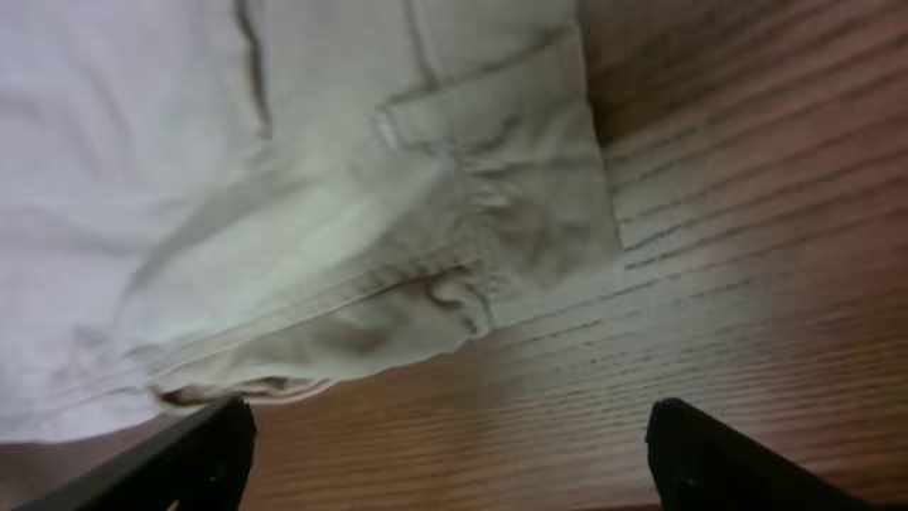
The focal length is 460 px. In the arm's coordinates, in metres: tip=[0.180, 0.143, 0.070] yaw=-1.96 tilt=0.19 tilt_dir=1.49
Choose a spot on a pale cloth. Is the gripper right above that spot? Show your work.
Pale cloth: pixel (304, 193)
Going straight down, the gripper lands at: (477, 309)
Offset right in the image ~ -0.065 m
Offset up in the image ~ 0.019 m
Image right, in the arm's axes = (cos(yaw), sin(yaw)) = (cos(-1.96), sin(-1.96)) = (-0.379, -0.925)
Image up, in the arm's axes = (-sin(yaw), cos(yaw)) = (0.925, -0.379)
Move = offset right * image right + offset up * image up = -0.065 * (-0.379, -0.925) + 0.019 * (0.925, -0.379) = (0.042, 0.053) m
Goal = tip + move = (0.180, 0.143) + (0.042, 0.053) = (0.222, 0.196) m
Distance to move = sqrt(0.042**2 + 0.053**2) = 0.068 m
Lined up (within 0.02 m)? 0.068 >= 0.02, so no
